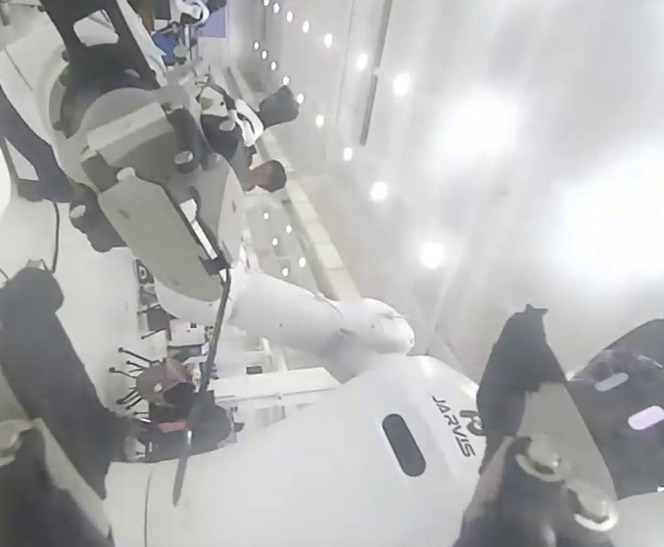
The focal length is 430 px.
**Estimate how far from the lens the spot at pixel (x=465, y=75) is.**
Approximately 5284 mm.

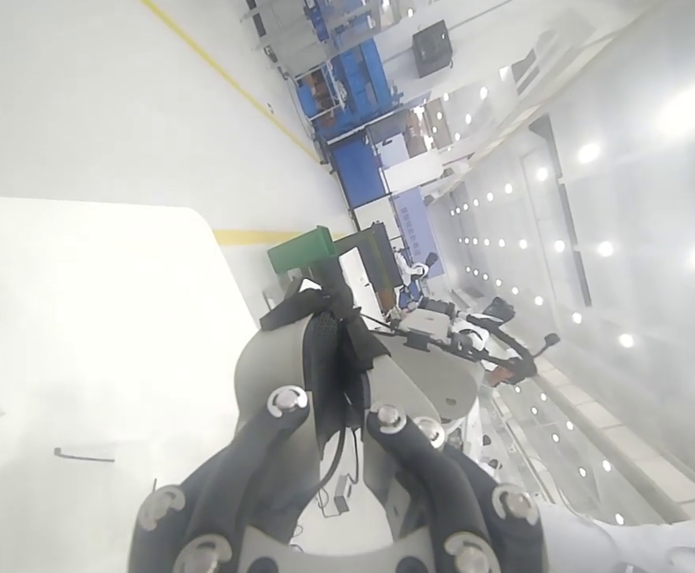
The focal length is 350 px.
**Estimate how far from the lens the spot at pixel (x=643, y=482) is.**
Approximately 4963 mm.

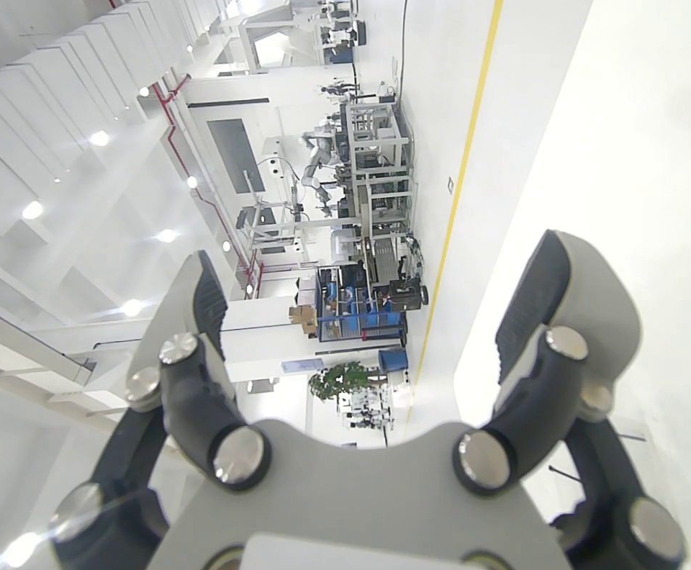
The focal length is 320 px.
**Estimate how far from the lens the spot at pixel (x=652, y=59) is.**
Approximately 189 mm.

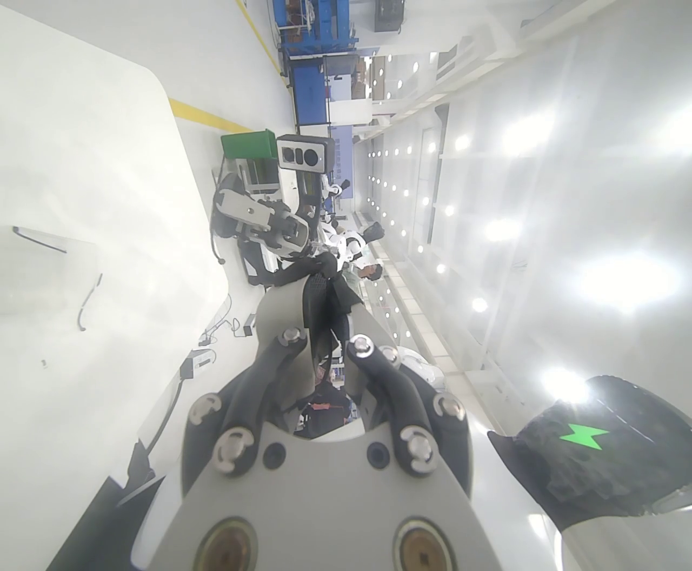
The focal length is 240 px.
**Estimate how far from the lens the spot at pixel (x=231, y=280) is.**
Approximately 2316 mm.

